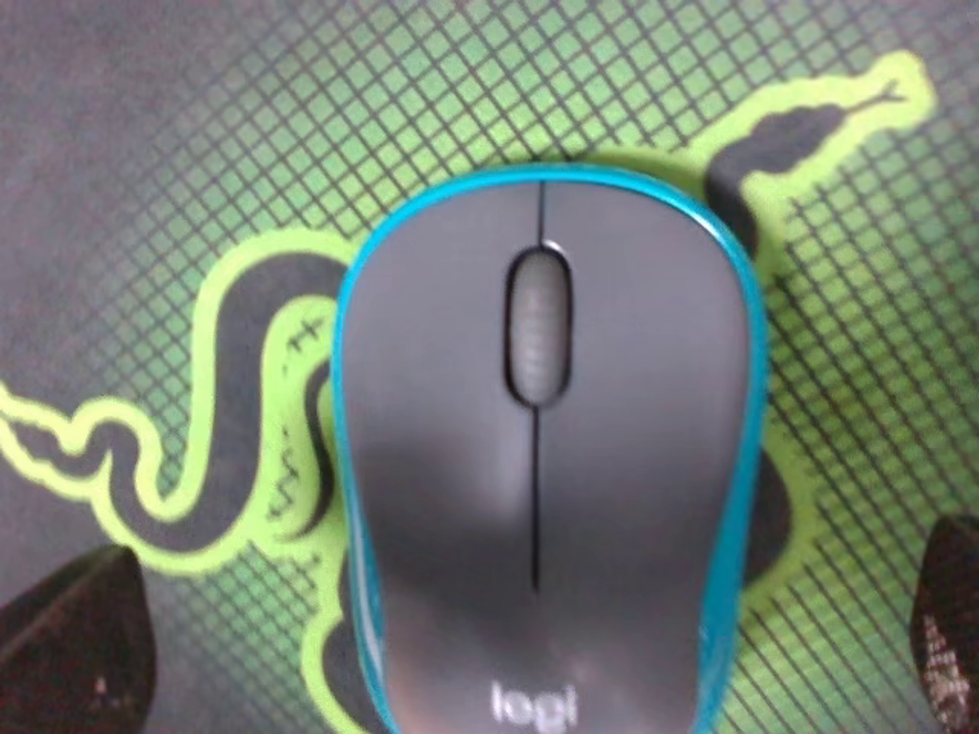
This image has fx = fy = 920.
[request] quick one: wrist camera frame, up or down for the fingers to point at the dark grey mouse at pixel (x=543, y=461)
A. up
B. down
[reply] A
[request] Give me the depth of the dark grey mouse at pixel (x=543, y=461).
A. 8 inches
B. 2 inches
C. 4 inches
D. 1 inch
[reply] C
